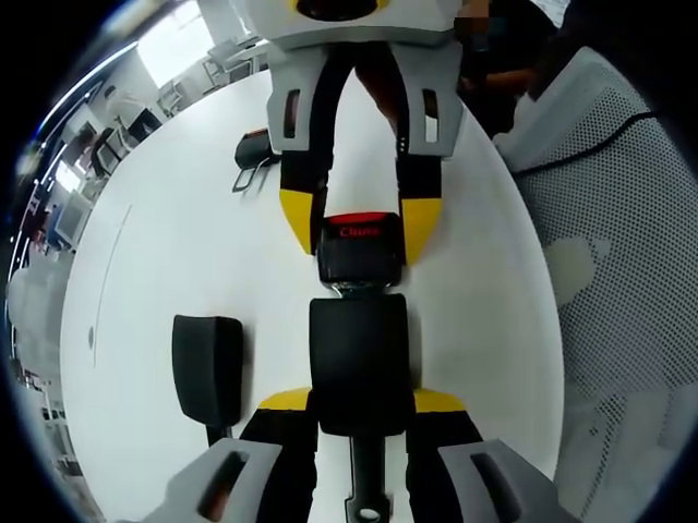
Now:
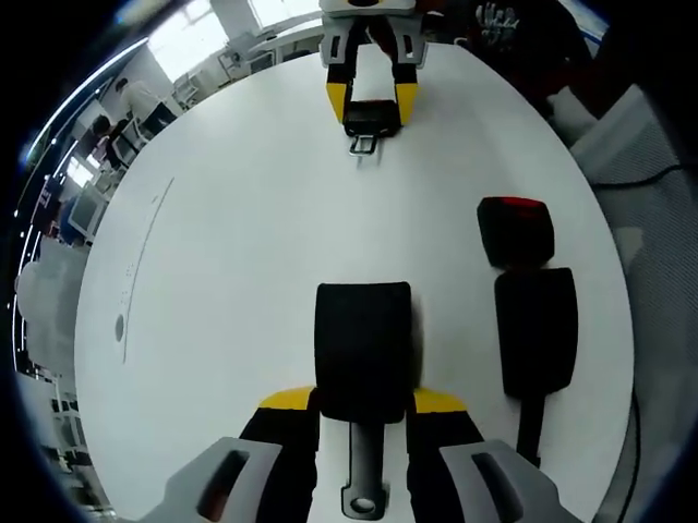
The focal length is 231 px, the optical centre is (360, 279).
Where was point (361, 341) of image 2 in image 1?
[193, 351]
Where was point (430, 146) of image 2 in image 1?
hidden
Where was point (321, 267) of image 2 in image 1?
[199, 288]
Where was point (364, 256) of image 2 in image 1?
[227, 279]
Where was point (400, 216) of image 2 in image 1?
[260, 240]
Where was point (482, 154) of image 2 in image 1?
[367, 162]
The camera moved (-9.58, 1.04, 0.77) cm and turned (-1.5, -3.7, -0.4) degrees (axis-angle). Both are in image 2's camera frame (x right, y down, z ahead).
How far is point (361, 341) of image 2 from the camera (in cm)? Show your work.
Match in image 1: (193, 351)
Lens distortion: too large to triangulate
Estimated depth: about 10.9 cm
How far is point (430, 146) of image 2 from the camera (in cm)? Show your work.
Match in image 1: hidden, so can't triangulate
Estimated depth: about 18.2 cm
